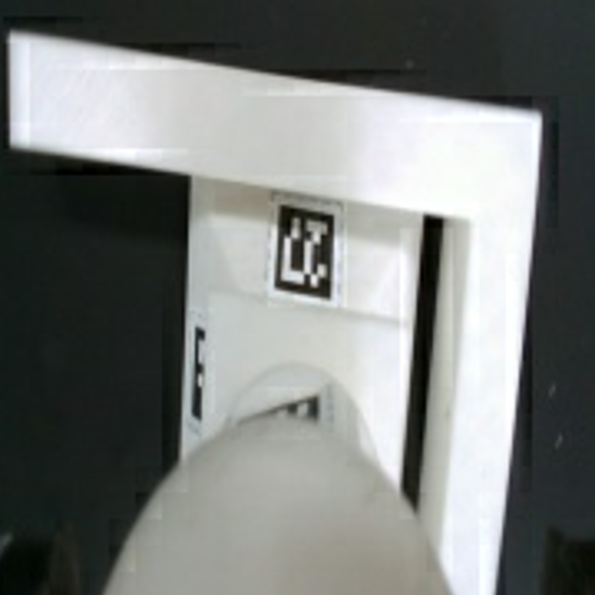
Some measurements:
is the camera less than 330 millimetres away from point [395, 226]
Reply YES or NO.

YES

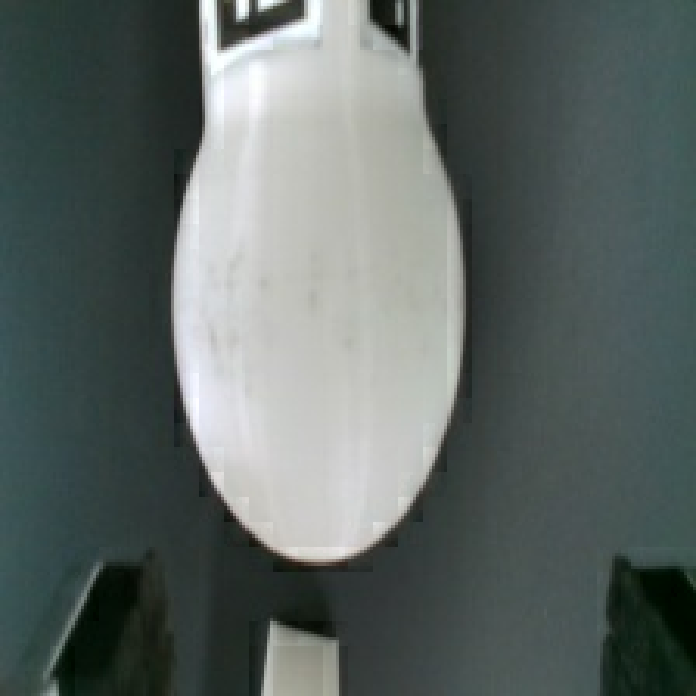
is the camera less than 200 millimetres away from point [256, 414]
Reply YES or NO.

YES

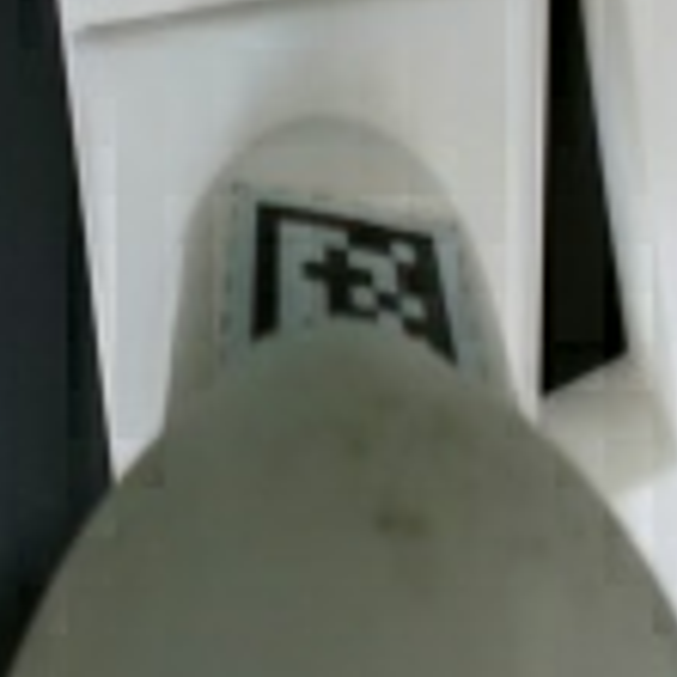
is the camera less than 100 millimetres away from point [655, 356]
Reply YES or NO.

NO

